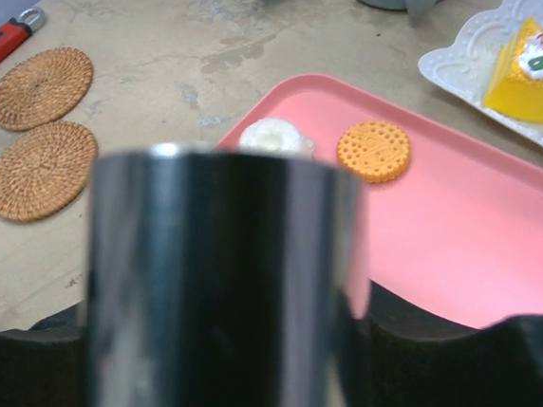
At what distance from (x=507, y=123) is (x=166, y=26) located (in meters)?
0.318

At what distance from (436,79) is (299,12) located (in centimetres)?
15.8

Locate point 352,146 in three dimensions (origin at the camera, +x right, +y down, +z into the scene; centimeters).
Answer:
(5.4, -3.9, 28.2)

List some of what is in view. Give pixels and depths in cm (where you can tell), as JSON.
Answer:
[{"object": "pink rectangular tray", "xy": [485, 234], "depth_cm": 24.9}, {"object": "blurry shiny metal bar", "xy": [215, 282]}]

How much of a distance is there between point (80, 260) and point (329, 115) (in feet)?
0.692

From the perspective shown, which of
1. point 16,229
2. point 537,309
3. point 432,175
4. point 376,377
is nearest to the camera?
point 376,377

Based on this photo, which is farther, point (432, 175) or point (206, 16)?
point (206, 16)

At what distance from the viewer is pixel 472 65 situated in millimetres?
303

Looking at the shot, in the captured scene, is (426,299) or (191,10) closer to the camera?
(426,299)

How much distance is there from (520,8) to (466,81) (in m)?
0.084

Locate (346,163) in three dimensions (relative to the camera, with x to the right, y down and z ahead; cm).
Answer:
(4.9, -2.7, 27.8)

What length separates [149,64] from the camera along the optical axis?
1.249 ft

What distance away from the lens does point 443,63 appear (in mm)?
297

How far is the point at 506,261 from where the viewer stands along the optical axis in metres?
0.240

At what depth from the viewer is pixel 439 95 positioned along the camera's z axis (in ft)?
1.015

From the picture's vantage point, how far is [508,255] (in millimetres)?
241

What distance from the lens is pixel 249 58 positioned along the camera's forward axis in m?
0.363

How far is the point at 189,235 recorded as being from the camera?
6.6 centimetres
